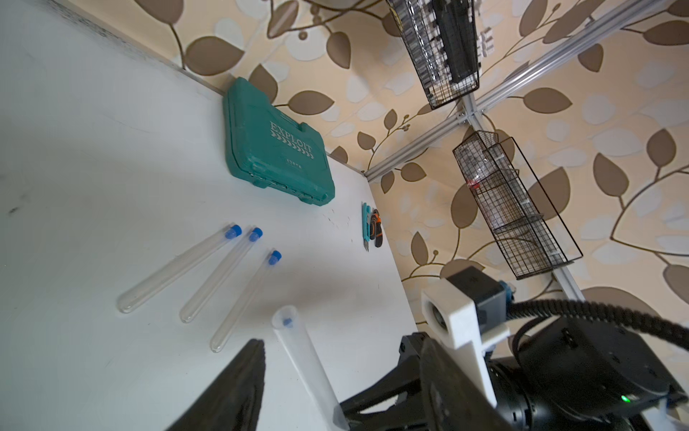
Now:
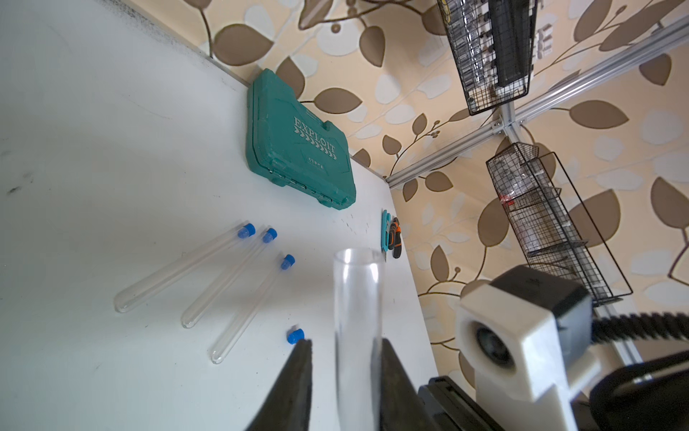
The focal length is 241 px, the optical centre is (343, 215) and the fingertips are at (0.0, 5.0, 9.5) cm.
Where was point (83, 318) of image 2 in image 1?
[90, 319]
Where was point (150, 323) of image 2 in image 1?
[152, 320]
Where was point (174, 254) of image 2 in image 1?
[167, 257]
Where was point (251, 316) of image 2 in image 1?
[245, 308]
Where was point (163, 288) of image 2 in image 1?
[161, 288]
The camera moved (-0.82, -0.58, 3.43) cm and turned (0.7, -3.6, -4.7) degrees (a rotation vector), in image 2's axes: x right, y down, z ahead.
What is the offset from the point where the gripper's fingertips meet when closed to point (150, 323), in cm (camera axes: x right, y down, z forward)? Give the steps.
Same point in image 1: (152, 320)
Lens distortion: small
Corrected for the turn = (152, 320) rotated by (-0.7, 3.6, 4.7) degrees = (167, 304)
Shift in y = 304 - 323 = -19 px
Pixels from centre = 304 - 215 = 89 px
Depth = (focal length * move down - pixels from centre * move ahead) / shift = (241 * (-0.58) - 89 * 3.43) / (-19) = (-139.78 - 305.27) / (-19) = -445.05 / (-19) = 23.4 cm
Right of the camera ~ -18.8 cm
Down from the camera ~ 9.9 cm
From the fingertips = (right, down, depth) - fingertips = (-18.8, 9.9, 23.4) - (0.0, 5.0, 9.5) = (-18.8, 4.9, 13.9) cm
Would closing now pinch that exact spot? no
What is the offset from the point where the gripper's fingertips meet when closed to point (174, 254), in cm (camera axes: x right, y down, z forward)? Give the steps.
Same point in image 1: (167, 257)
Lens distortion: small, but non-square pixels can throw off triangulation
Estimated depth ~ 26.0 cm
Right of the camera ~ -18.3 cm
Down from the camera ~ 4.0 cm
From the fingertips = (right, down, depth) - fingertips = (-18.3, 4.0, 26.0) - (0.0, 5.0, 9.5) = (-18.3, -1.0, 16.5) cm
Would closing now pinch that exact spot? no
